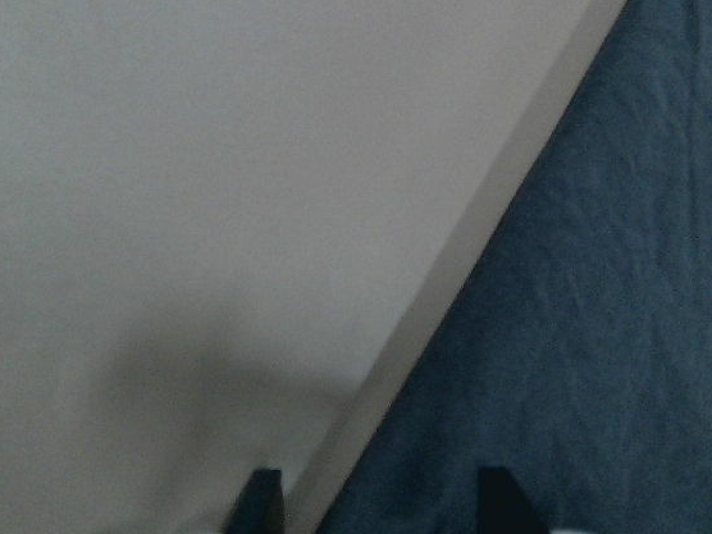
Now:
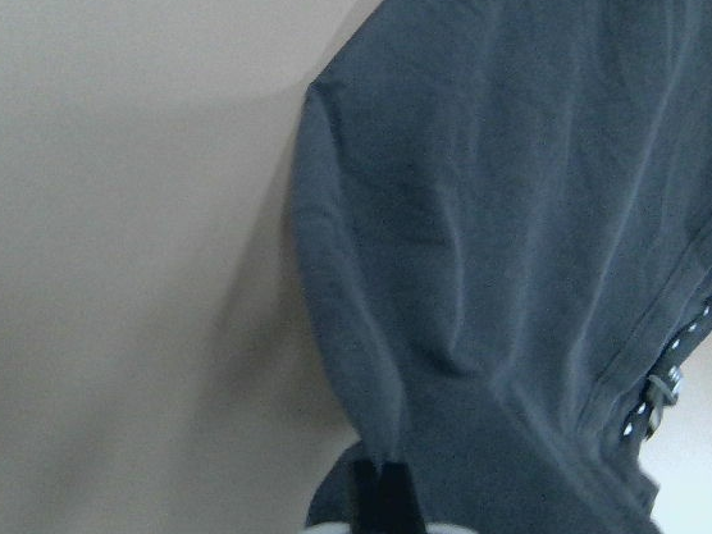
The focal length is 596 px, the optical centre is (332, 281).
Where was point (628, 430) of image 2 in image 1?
out of view
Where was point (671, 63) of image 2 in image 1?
out of view
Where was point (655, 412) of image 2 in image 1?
out of view
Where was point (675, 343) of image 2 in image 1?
out of view
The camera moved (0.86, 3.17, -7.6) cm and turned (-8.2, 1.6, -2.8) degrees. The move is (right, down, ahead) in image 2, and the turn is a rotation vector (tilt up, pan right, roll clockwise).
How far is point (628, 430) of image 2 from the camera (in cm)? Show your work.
In image 1: out of view, so can't triangulate
Depth by eye ≈ 35.6 cm
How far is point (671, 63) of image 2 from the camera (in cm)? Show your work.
In image 1: out of view, so can't triangulate
Depth by eye ≈ 28.3 cm
